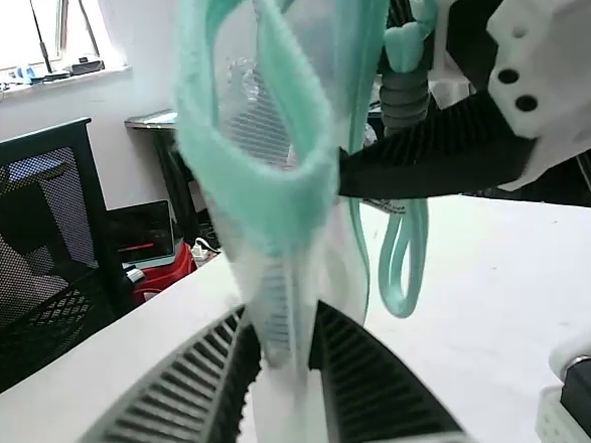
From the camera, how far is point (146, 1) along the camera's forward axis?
2.732m

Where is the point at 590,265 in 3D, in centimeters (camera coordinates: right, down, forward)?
(35.3, 5.2, 54.5)

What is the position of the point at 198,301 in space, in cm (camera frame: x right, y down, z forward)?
(-14.2, 11.8, 66.8)

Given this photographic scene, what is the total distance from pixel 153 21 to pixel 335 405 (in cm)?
309.9

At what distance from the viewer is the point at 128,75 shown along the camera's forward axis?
2.693m

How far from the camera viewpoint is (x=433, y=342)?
481 mm

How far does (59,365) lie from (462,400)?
50.2 centimetres

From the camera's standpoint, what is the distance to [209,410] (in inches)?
3.50

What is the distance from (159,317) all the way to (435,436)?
24.48 inches

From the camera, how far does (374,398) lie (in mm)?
90

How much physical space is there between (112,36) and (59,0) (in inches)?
11.97

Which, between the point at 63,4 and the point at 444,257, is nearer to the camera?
the point at 444,257

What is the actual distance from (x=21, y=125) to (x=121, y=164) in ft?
1.764

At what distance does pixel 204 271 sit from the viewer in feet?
2.479

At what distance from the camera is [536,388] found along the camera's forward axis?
1.297 ft

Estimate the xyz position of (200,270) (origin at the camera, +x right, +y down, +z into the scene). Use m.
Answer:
(-0.159, 0.082, 0.763)

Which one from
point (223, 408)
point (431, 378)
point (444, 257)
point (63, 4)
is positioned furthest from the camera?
point (63, 4)

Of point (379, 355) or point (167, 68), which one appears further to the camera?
point (167, 68)

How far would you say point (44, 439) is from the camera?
47.9 centimetres

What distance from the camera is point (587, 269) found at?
0.537 m

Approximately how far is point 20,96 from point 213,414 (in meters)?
2.676

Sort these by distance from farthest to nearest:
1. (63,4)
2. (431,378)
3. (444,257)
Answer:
1. (63,4)
2. (444,257)
3. (431,378)

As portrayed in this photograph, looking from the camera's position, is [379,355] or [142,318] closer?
[379,355]
